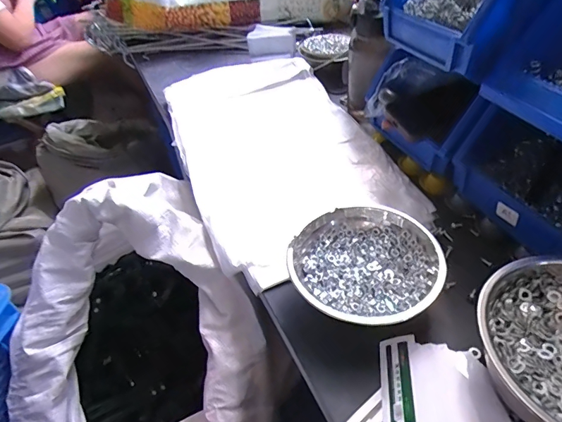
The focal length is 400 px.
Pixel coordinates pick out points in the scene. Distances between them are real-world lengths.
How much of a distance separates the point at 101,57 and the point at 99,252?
0.907 meters

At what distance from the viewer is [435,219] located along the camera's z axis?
54.6cm

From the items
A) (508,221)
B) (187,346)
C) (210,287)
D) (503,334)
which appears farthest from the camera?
(187,346)

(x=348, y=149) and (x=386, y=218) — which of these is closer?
(x=386, y=218)

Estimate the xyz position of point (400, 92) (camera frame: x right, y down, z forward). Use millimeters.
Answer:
(193, -192, 634)

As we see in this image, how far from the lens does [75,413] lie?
58.5cm

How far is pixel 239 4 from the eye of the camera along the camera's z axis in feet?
3.388

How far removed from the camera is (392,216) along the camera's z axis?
49.6 centimetres

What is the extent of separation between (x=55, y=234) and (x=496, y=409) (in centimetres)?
58.1

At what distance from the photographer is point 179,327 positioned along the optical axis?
0.764 m

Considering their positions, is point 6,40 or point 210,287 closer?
point 210,287

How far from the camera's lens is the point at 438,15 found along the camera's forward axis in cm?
51.1

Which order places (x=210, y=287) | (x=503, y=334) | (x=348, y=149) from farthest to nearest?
1. (x=348, y=149)
2. (x=210, y=287)
3. (x=503, y=334)

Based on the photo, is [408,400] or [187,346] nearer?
[408,400]

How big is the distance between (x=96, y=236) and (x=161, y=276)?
8.75 inches

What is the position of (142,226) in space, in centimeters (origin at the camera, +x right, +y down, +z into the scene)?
(-19.5, 2.2, 55.9)

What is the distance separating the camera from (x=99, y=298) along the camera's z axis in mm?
737

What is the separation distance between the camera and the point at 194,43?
3.591ft

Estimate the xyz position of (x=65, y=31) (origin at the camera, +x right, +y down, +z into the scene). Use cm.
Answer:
(-83.0, -69.1, 153.9)

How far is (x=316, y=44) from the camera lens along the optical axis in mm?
883

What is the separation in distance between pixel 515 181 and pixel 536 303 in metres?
0.195

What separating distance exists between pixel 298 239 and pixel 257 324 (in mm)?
139

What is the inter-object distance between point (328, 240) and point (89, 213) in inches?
13.22
